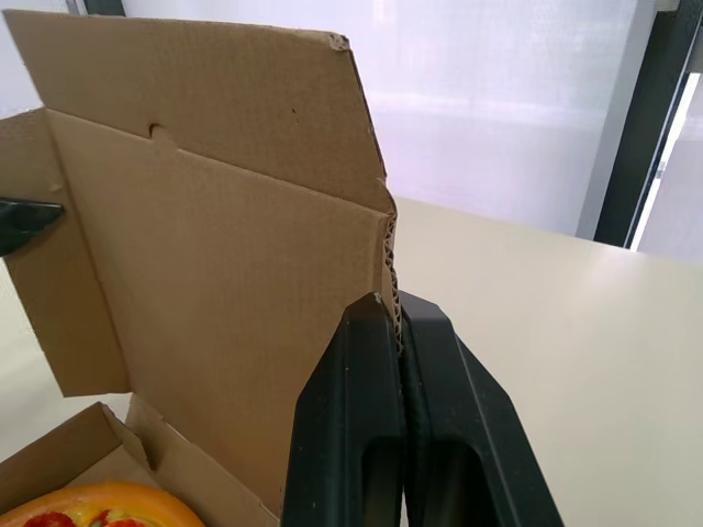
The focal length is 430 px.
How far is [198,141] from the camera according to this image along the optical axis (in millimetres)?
127

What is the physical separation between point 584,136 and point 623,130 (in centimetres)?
4.9

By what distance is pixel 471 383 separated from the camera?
0.07 metres

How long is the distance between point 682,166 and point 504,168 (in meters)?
0.23

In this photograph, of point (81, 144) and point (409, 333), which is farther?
point (81, 144)

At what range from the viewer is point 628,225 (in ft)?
2.04

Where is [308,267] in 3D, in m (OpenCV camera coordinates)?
(-0.011, 0.000, 0.115)

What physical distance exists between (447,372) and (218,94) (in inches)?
3.54

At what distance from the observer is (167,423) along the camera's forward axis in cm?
25.7

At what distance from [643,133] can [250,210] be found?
626 millimetres

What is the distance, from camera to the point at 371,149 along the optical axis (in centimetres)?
8.7

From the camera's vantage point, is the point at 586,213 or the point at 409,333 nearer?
the point at 409,333

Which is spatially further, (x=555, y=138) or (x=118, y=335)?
(x=555, y=138)

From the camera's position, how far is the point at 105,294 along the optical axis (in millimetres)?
237

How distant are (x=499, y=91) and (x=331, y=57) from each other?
2.130 ft

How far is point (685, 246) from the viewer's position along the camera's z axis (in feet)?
2.04

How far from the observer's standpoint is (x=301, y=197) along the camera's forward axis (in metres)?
0.11

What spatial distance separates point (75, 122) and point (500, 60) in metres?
0.61

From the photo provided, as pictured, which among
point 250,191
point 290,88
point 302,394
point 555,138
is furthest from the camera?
point 555,138

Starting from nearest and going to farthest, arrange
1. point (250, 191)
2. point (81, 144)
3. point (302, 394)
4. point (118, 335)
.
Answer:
point (302, 394) → point (250, 191) → point (81, 144) → point (118, 335)

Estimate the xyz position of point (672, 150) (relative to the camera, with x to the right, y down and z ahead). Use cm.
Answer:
(43.5, -15.8, 57.5)

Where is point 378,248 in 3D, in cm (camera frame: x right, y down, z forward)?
(0.6, -0.4, 9.7)

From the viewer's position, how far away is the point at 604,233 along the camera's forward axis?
644mm
